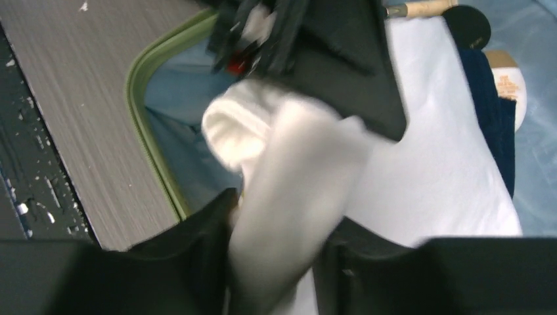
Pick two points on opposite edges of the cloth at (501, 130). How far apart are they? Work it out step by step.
Actual span ≈ 13.5 cm
Opposite edges: (479, 50), (514, 176)
Apparent span = sqrt((514 - 479)^2 + (176 - 50)^2) = 131 px
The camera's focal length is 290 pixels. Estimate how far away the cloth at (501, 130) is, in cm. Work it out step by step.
Depth = focal length * actual span / apparent span = 290 * 13.5 / 131 = 29.9 cm
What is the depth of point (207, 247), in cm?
8.1
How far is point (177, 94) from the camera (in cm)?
25.0
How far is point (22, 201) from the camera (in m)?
0.319
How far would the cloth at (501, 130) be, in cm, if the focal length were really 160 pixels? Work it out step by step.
Depth = focal length * actual span / apparent span = 160 * 13.5 / 131 = 16.5 cm
